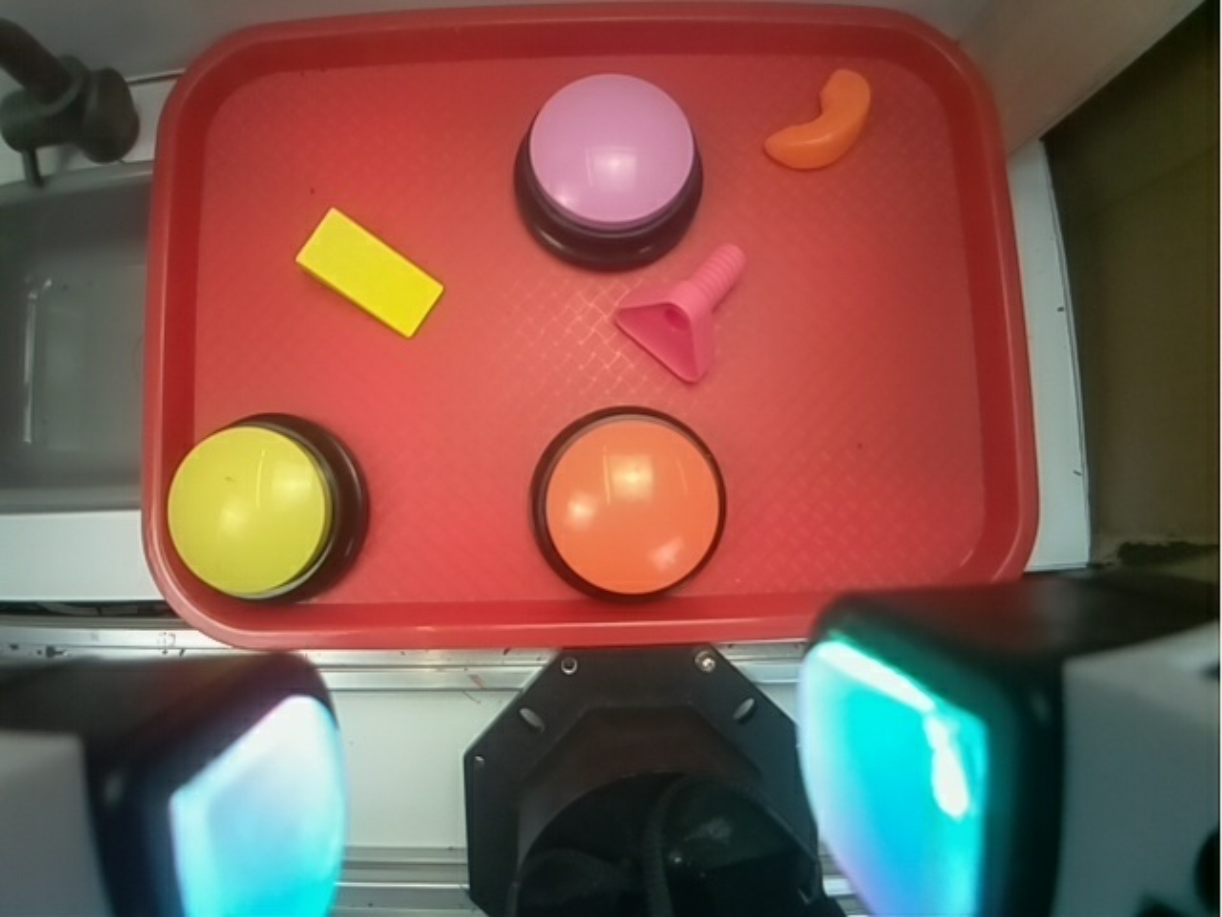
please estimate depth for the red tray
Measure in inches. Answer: 11.3in
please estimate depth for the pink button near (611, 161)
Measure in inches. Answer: 10.3in
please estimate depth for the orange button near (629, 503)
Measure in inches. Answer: 9.9in
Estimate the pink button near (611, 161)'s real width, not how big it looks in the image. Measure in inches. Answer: 2.8in
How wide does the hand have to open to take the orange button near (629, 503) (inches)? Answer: 3.1in
